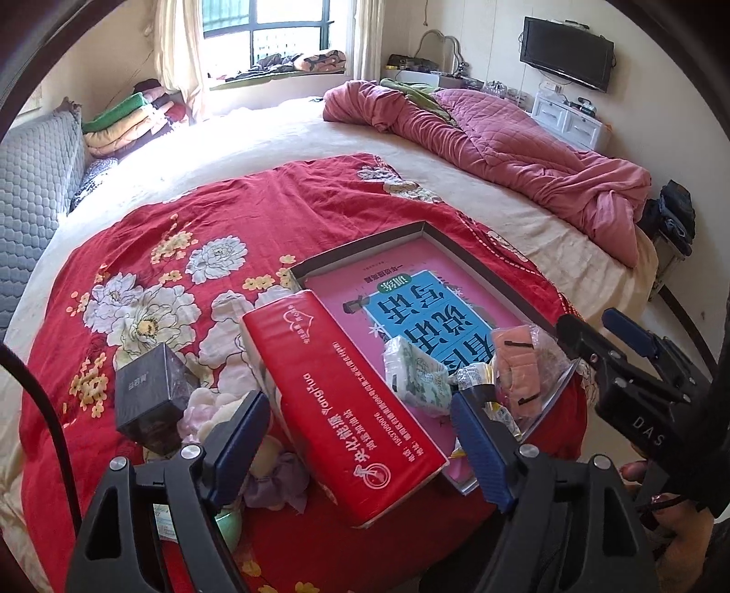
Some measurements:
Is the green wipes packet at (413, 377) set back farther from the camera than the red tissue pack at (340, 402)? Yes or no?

yes

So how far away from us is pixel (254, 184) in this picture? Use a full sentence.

Along the camera's viewing axis, pixel (254, 184) is 53.1 cm out.

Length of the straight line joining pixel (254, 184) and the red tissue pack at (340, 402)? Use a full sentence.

Between pixel (254, 184) and the red tissue pack at (340, 402), the distance is 54.7 cm.

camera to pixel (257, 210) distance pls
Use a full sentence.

The range from the camera to pixel (257, 210) is 46.7 cm.

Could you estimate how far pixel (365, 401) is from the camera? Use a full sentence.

Relative to the camera, pixel (365, 401) sits at a depth of 17.4 cm.

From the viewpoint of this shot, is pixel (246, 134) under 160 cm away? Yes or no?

yes

